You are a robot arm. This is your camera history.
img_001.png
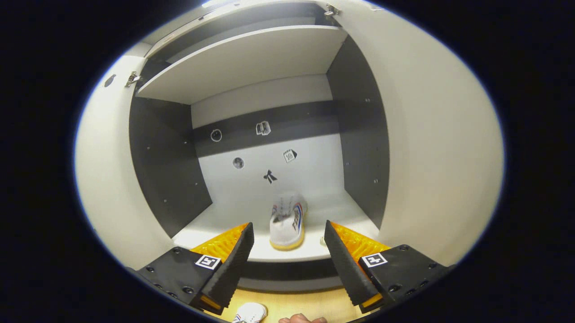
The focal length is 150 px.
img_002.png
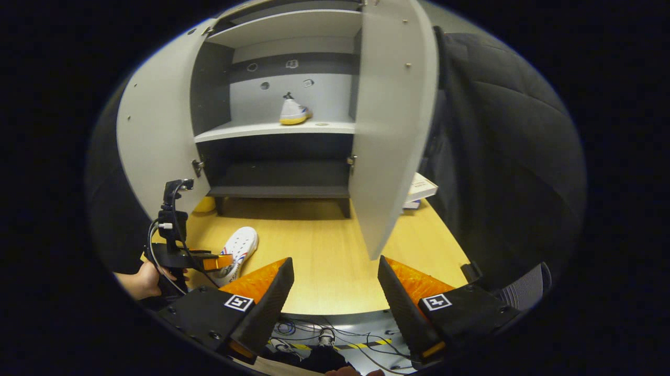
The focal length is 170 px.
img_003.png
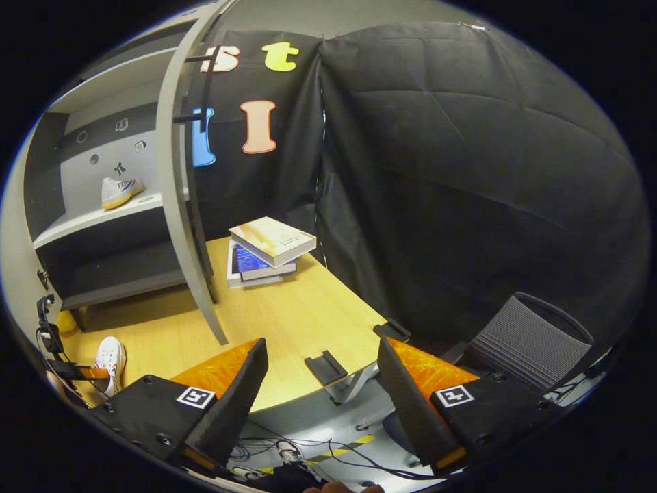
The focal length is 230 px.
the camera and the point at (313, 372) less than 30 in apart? yes
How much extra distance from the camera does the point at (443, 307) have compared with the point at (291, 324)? 9.9 in
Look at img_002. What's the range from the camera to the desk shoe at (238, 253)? 12.7 in
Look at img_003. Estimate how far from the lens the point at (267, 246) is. 24.3 in
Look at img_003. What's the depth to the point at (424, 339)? 34.1 in
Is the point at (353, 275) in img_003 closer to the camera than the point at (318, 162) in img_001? no
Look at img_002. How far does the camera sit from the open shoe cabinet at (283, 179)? 20.5 in
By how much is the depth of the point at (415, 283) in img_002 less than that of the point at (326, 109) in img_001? 12.3 in
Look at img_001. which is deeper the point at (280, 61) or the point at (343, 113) the point at (343, 113)
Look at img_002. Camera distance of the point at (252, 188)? 18.3 in
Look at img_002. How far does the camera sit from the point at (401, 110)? 6.0 in
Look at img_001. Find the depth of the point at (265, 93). 15.8 in
